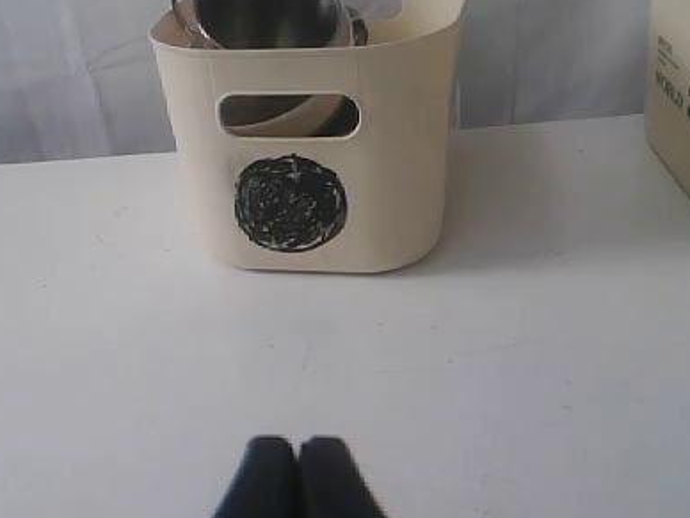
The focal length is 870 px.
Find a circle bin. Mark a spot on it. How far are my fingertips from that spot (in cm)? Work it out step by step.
Where the fingertips would meet: at (297, 500), depth ≈ 12.0 cm
Circle bin: at (349, 203), depth ≈ 49.3 cm
Ahead = object depth − fingertip depth = 49.3 − 12.0 = 37.3 cm
Right of the fingertips ≈ 3.5 cm
Down from the fingertips ≈ -6.8 cm
Total distance = √(ahead² + right² + down²) = √(37.3² + 3.5² + (-6.8)²) = 38.1 cm
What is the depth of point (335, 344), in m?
0.467
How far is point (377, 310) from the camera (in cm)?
49.2
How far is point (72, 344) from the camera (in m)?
0.491
